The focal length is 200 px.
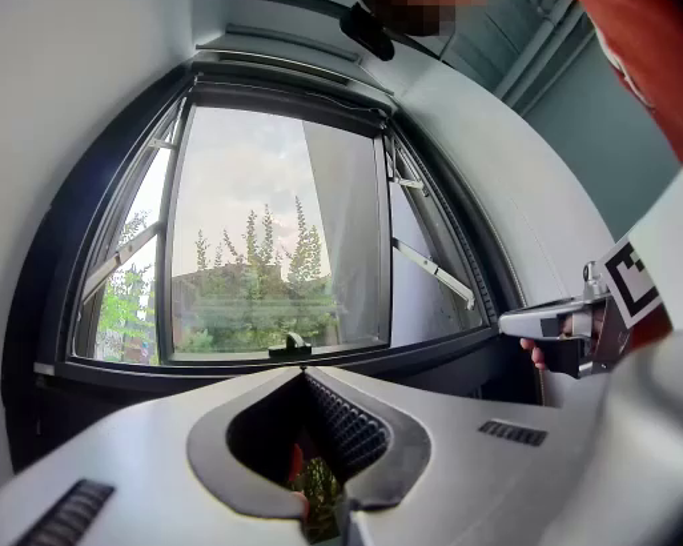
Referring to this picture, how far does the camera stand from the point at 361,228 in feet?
2.189

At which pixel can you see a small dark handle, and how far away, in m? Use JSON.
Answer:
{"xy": [290, 346], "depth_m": 0.523}

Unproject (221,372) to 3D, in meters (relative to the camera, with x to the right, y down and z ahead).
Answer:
(-0.106, 0.092, 0.154)

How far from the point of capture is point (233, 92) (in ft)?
1.387

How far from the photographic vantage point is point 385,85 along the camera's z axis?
72.2 centimetres

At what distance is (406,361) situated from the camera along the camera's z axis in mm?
235

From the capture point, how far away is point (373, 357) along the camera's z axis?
0.723 ft

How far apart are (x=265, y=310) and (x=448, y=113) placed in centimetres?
79.8

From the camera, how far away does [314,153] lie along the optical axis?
0.592 m

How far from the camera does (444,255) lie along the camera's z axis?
0.524m

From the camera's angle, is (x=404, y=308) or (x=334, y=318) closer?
(x=334, y=318)

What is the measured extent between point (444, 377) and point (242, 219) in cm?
55.5

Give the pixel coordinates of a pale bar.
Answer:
(290, 56)

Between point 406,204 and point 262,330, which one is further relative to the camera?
point 406,204

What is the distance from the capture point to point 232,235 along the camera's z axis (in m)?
0.480

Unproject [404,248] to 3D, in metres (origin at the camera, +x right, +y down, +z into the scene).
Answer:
(0.198, -0.076, 0.633)

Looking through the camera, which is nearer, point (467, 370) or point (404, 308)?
point (467, 370)

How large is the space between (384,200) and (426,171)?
0.606 ft

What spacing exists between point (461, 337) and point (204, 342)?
57.2 cm
